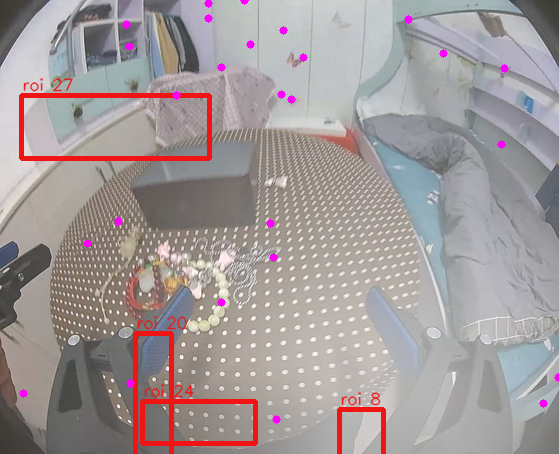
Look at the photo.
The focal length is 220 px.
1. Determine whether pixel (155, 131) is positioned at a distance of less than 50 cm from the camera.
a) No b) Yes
a) No
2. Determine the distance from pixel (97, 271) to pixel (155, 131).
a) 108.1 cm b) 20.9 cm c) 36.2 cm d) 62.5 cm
a) 108.1 cm
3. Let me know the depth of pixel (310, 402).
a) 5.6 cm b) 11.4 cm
b) 11.4 cm
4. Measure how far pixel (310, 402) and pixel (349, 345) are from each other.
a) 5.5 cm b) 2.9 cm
a) 5.5 cm
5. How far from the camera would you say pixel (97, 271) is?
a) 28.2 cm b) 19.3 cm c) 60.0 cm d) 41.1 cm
b) 19.3 cm
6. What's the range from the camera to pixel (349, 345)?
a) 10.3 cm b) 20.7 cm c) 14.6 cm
c) 14.6 cm
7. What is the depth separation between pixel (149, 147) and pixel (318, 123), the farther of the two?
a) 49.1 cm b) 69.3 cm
a) 49.1 cm
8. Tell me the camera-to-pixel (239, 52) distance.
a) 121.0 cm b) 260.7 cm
a) 121.0 cm
